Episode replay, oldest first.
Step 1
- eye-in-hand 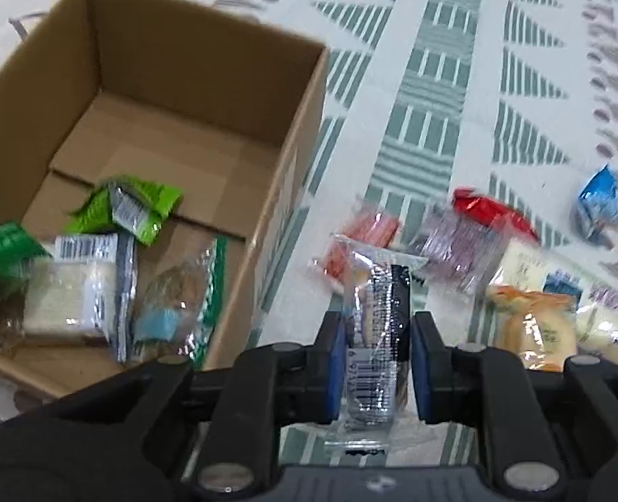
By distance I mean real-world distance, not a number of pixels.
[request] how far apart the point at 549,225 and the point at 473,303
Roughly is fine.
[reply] 4 in.
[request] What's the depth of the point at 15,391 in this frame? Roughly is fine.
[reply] 10 in.
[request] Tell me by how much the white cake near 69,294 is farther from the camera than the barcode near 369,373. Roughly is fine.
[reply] 4 in.
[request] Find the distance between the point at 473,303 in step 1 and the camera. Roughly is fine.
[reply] 12 in.
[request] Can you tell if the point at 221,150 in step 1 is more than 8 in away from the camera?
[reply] Yes.
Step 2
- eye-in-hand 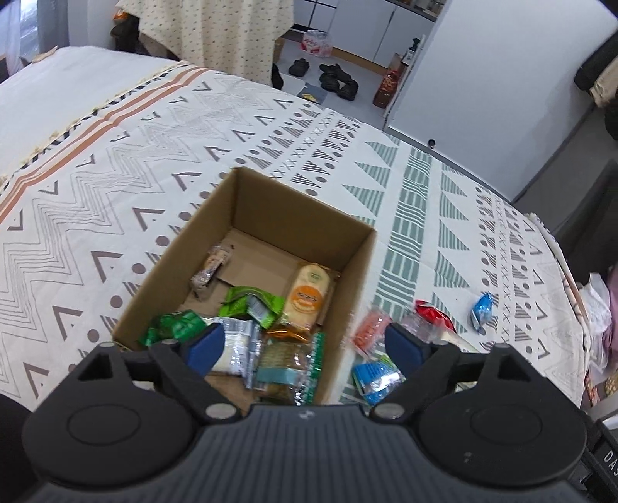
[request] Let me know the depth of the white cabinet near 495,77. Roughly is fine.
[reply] 39 in.
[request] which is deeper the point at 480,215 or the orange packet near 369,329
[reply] The point at 480,215.
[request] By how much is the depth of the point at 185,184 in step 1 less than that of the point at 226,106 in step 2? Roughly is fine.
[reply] 9 in.
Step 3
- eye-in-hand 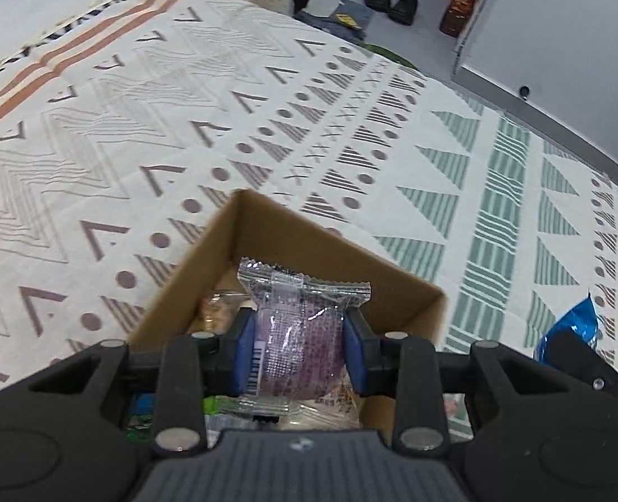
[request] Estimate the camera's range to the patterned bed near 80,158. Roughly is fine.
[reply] 14 in.
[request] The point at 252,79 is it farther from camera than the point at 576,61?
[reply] No.
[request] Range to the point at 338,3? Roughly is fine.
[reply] 62 in.
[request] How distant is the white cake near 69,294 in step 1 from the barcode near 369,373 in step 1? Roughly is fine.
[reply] 7 in.
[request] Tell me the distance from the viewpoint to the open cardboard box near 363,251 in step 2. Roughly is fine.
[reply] 11 in.
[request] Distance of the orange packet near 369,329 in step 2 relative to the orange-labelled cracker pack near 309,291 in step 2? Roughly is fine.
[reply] 3 in.
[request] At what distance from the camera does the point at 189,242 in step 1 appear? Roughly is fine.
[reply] 12 in.
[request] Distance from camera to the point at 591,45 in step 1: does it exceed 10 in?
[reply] Yes.
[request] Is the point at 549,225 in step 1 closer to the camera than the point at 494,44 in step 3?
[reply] Yes.
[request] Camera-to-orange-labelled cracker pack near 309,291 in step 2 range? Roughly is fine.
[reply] 11 in.
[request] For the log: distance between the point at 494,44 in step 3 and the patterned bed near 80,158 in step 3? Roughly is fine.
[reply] 58 in.
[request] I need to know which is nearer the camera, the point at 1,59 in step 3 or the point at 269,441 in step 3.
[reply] The point at 269,441 in step 3.
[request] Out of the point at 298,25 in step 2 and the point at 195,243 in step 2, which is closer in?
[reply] The point at 195,243 in step 2.
